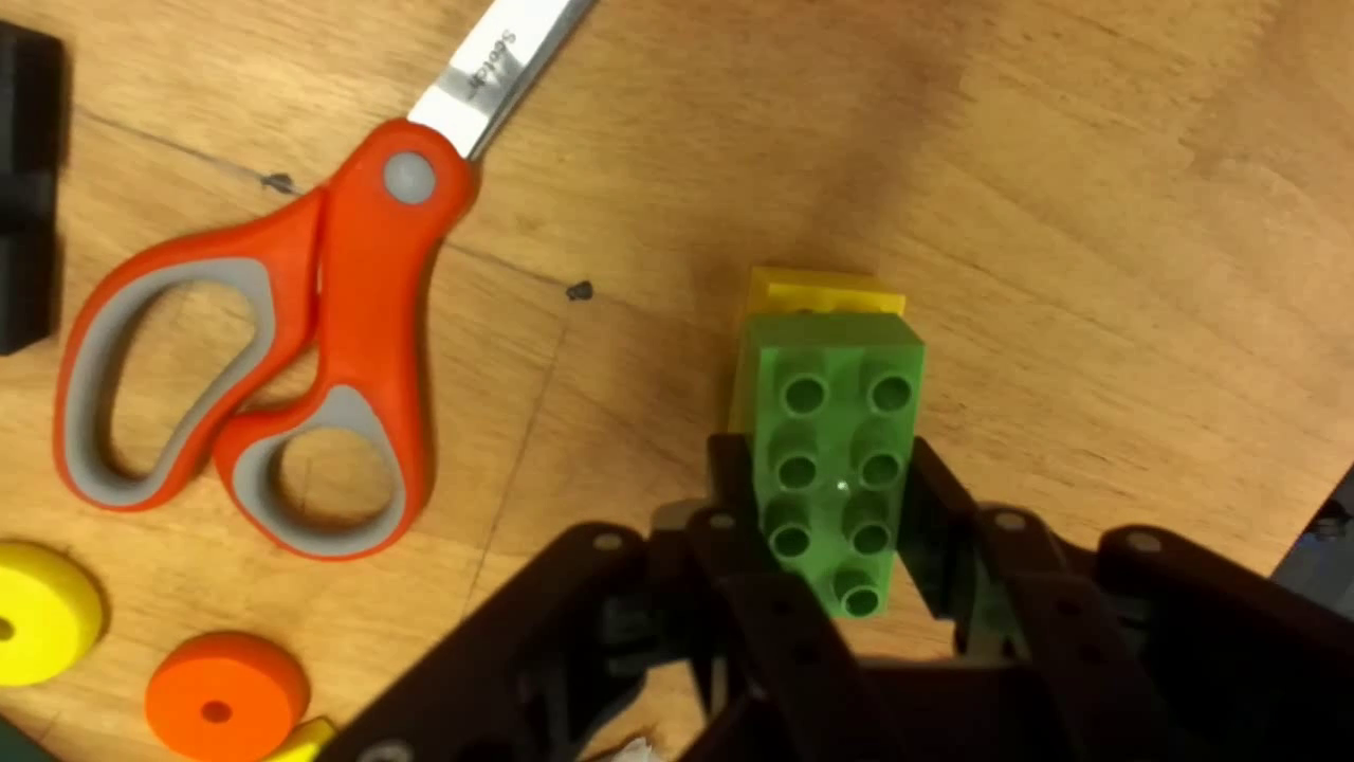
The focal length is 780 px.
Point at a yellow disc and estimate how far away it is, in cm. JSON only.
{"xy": [49, 594], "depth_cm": 18.7}
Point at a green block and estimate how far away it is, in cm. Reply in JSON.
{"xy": [829, 366], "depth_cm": 14.5}
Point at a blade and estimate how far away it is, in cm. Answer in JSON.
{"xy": [495, 65], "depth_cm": 15.9}
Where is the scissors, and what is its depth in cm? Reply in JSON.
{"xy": [322, 262], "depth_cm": 16.7}
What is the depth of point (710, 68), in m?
0.170
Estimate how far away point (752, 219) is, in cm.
18.4
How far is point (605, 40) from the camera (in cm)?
16.6
